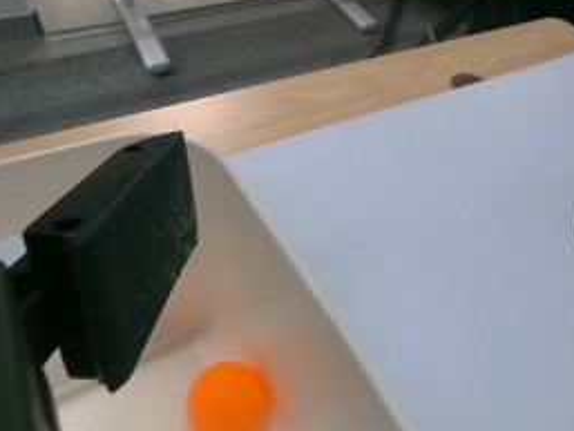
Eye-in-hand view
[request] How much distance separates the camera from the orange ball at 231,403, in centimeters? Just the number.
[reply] 26.1
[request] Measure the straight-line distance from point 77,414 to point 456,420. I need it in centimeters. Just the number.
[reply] 20.8
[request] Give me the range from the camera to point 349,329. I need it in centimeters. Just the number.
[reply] 30.9
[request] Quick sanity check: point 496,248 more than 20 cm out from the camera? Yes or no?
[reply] Yes.
